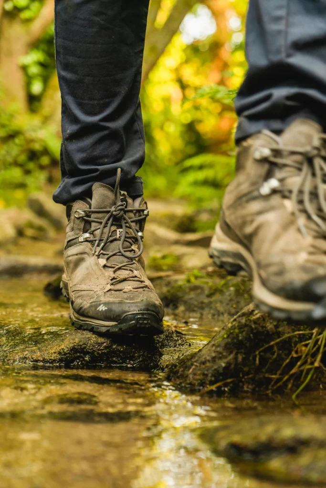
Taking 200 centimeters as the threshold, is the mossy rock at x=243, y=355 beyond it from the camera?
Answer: No.
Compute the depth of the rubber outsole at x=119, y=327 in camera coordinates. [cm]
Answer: 89.2 centimeters.
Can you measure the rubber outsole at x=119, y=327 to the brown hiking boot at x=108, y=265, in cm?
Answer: 9.0 centimeters.
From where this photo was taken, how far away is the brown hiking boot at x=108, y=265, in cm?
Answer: 94.8 centimeters.
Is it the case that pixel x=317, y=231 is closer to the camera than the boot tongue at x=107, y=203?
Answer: Yes.
